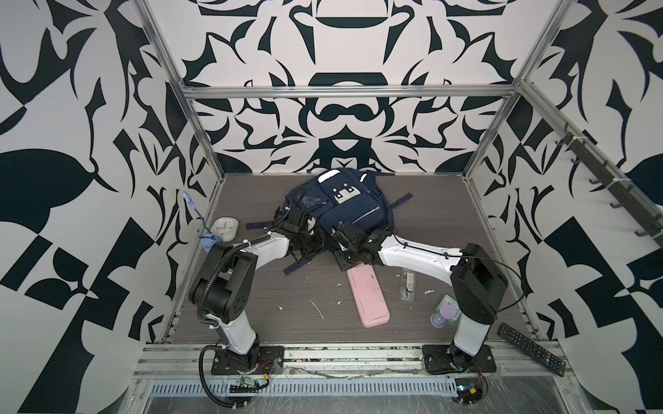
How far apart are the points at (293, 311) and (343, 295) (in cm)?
17.0
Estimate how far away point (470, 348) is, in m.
0.627
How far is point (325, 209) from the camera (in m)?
1.030
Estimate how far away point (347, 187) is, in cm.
112.3
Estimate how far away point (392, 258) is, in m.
0.604
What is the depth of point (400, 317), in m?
0.839
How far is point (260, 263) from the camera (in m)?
0.588
